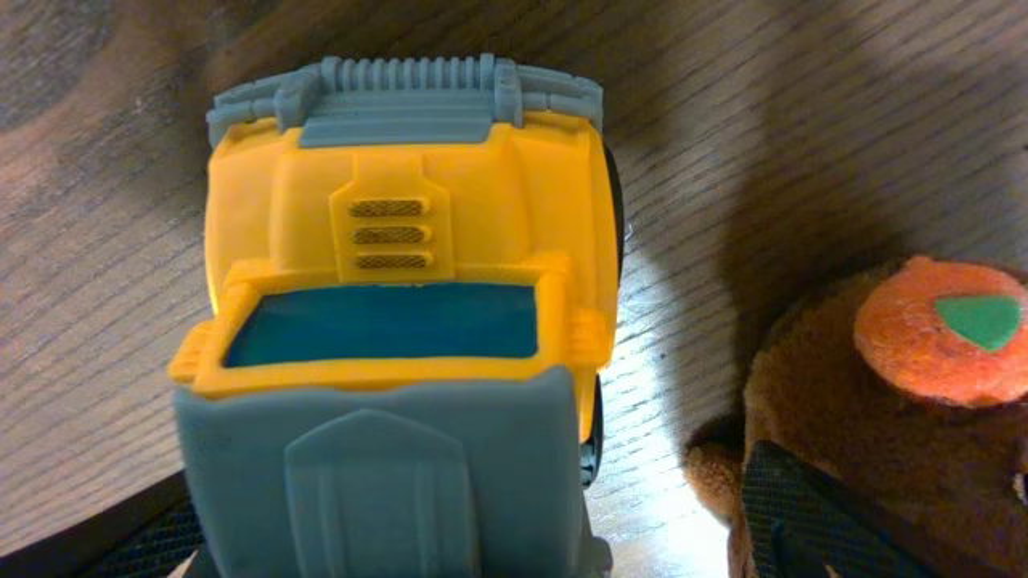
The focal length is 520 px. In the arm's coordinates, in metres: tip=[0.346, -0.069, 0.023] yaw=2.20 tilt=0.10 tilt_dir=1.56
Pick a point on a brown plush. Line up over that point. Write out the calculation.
Brown plush: at (929, 458)
Where the gripper would land: (497, 359)
Error right in the image: about 0.065 m
Error up in the image: about 0.015 m, ignoring height (the point only appears below the landing spot because of the viewpoint)
Image right, in the arm's axes = (cos(yaw), sin(yaw)) = (cos(2.20), sin(2.20)) = (-0.589, 0.808)
Image up, in the arm's axes = (-sin(yaw), cos(yaw)) = (-0.808, -0.589)
Move = error right * image right + error up * image up = 0.065 * (-0.589, 0.808) + 0.015 * (-0.808, -0.589) = (-0.050, 0.044) m
Target = tip + move = (0.346, -0.069) + (-0.050, 0.044) = (0.296, -0.025) m
Distance to move = sqrt((-0.050)^2 + 0.044^2) = 0.067 m
Lined up to begin with (within 0.02 m)? 0.067 >= 0.02, so no
